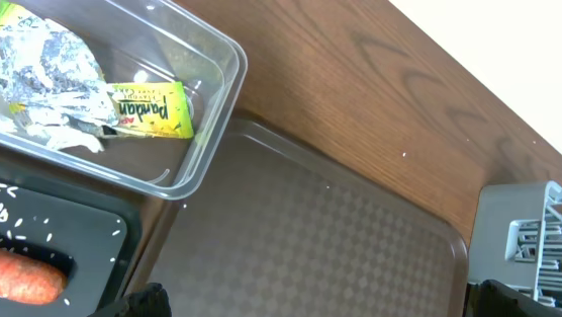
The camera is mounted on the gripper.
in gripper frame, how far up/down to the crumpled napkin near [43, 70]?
Up by 4.1 centimeters.
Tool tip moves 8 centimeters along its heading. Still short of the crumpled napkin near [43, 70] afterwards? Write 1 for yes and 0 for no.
1
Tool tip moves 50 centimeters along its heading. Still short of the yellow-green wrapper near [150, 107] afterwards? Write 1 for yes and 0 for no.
0
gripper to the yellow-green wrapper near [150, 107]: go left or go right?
Left.
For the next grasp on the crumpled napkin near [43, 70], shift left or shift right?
Left.
